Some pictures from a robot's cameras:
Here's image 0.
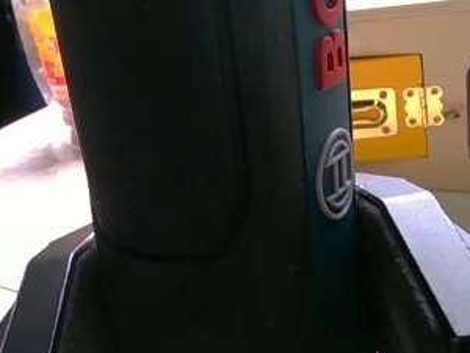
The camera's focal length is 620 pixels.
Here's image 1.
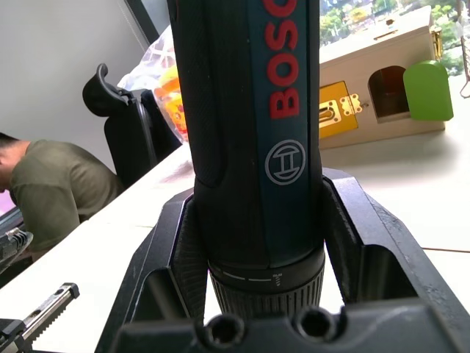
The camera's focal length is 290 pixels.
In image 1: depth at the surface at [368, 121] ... 34.0cm
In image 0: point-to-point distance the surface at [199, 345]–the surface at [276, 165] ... 2.5cm
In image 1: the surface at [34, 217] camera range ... 78.8cm
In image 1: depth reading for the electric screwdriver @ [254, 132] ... 6.2cm
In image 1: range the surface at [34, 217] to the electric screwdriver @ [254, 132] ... 92.7cm
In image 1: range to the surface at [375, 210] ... 6.5cm
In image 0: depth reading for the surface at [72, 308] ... 7.2cm
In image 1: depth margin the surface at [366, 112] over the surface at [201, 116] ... 26.9cm
